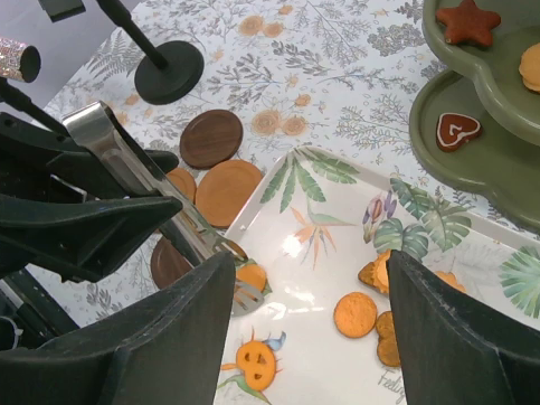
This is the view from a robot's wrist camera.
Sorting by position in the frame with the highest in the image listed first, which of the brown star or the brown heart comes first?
the brown star
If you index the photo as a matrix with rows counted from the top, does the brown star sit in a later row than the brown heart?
no
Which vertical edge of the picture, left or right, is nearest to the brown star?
right
